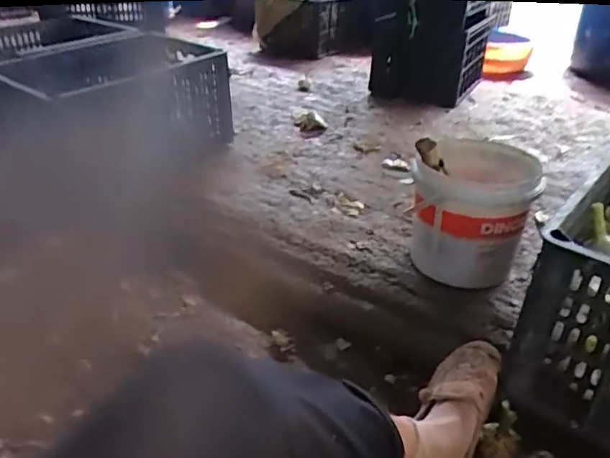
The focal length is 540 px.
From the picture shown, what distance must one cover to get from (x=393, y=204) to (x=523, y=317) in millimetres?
499

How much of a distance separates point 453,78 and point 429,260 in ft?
2.922

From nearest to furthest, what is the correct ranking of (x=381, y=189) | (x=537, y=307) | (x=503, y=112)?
(x=537, y=307)
(x=381, y=189)
(x=503, y=112)

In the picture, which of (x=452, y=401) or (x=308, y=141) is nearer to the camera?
(x=452, y=401)

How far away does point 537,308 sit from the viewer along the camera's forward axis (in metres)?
0.597

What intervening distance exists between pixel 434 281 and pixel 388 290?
0.075 meters

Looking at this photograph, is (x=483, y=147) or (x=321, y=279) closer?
(x=483, y=147)

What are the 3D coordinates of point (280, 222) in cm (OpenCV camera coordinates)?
(-4.6, -1.3, 104.7)

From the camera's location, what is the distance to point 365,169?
3.938 feet

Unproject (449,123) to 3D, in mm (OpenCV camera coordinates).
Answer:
(384, -279, 1442)

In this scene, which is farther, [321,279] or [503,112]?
[503,112]

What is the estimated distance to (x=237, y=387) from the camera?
38.5 centimetres

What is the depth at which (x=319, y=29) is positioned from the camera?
71.95 inches

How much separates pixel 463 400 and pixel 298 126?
931 mm

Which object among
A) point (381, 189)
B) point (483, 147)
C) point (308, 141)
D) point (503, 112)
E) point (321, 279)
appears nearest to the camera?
point (483, 147)

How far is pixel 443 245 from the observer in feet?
2.718

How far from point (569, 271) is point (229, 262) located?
0.631 metres

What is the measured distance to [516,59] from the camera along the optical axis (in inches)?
70.95

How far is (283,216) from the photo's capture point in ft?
3.473

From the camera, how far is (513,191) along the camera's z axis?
0.765 m

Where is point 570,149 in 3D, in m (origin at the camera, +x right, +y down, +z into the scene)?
(0.646, -0.193, 1.321)

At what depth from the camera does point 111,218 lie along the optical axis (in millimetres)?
1208

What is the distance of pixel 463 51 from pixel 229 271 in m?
0.964
